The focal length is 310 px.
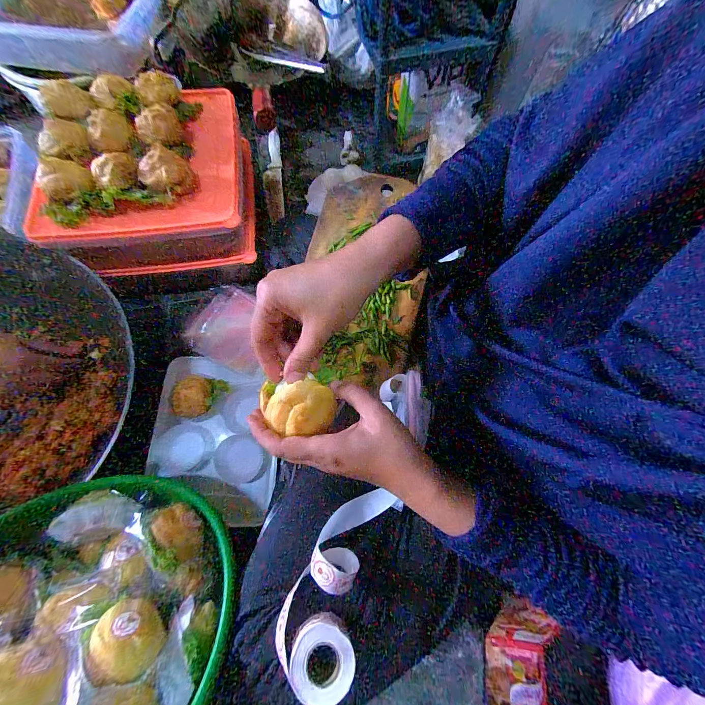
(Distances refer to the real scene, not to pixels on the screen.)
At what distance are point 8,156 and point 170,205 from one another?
0.483 metres

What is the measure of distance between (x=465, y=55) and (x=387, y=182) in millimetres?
263

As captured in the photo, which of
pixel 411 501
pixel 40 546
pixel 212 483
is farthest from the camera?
pixel 212 483

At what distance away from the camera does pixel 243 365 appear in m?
0.530

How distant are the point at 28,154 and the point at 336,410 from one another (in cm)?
86.0

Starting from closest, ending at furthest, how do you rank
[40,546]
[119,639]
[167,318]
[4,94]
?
1. [119,639]
2. [40,546]
3. [167,318]
4. [4,94]

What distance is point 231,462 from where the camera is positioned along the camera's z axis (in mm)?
469

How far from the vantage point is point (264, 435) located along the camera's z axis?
251mm

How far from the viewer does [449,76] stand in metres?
0.516

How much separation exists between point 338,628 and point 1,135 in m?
1.006

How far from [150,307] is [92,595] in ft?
1.269

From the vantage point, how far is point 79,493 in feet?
1.205

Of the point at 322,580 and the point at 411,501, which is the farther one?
the point at 322,580

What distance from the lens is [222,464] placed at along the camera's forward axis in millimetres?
466

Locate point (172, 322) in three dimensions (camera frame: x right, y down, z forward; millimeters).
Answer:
(-305, -50, 524)

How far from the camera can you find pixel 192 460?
46.4 centimetres

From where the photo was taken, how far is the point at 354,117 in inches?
25.38

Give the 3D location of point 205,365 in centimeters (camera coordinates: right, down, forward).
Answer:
(-24.6, 2.3, 51.7)

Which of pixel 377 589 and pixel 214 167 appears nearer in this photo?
pixel 377 589

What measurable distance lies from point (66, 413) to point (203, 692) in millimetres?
397

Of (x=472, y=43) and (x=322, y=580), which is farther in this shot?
(x=472, y=43)

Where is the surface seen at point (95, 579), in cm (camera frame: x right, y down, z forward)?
(-27.2, 24.1, 32.8)

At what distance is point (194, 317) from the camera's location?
537mm
